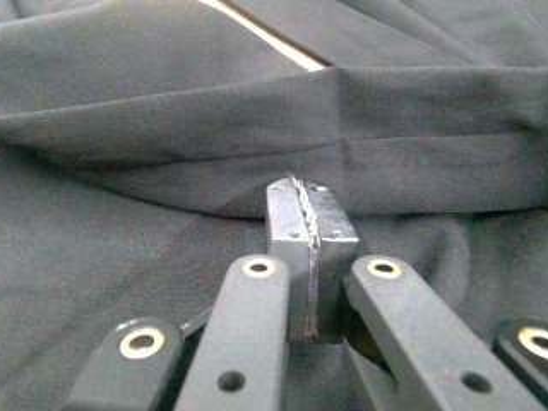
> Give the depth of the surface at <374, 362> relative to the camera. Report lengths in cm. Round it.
7 centimeters
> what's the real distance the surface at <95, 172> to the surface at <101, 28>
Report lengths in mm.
55 millimeters
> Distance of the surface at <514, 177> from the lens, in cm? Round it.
13 centimeters
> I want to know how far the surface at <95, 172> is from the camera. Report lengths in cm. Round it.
14 centimeters
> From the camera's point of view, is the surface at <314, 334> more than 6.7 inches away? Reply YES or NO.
NO
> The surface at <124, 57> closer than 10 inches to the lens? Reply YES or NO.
YES
